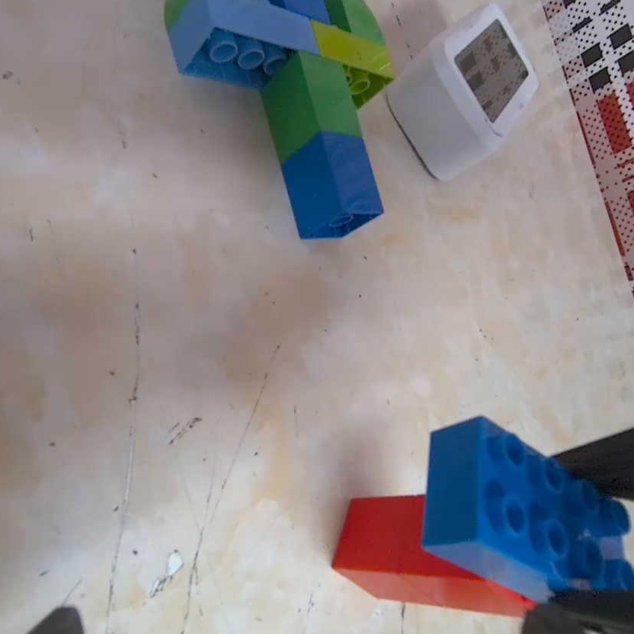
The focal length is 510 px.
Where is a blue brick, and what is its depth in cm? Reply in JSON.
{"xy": [327, 172], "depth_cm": 24.1}
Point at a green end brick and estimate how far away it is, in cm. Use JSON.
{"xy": [306, 93], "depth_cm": 24.4}
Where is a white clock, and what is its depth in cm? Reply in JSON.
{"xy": [459, 96], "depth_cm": 31.8}
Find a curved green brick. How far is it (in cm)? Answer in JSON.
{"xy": [352, 17], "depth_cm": 28.1}
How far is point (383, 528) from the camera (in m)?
0.21
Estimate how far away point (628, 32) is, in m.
0.61
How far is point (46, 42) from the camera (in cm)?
19.6
